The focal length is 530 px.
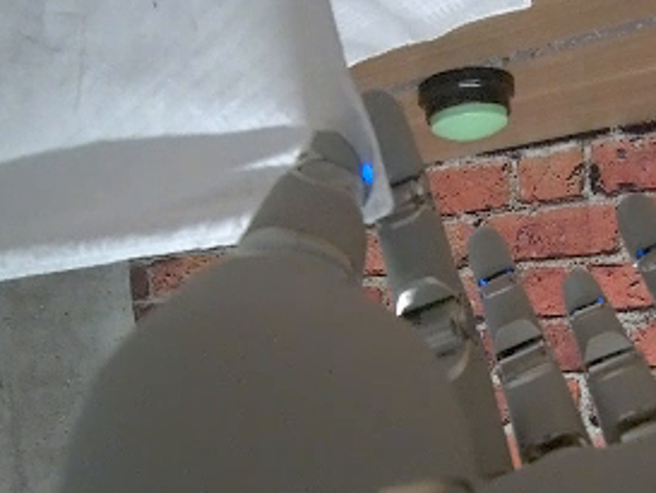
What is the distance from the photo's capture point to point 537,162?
67.1cm

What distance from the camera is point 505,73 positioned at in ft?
1.47

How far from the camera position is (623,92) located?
0.50 m

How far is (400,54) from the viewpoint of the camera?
16.62 inches

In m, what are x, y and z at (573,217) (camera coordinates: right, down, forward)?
(0.312, -0.037, 0.641)

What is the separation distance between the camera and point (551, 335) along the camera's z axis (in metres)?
0.65

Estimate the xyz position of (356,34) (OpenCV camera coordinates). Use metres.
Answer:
(0.024, -0.130, 0.390)

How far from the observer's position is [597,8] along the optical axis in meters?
0.35

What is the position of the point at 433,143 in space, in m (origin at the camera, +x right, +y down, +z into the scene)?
(0.131, -0.114, 0.655)

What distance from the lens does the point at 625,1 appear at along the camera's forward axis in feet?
1.11

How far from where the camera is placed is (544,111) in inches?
21.70

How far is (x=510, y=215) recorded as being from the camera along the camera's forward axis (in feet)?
2.26
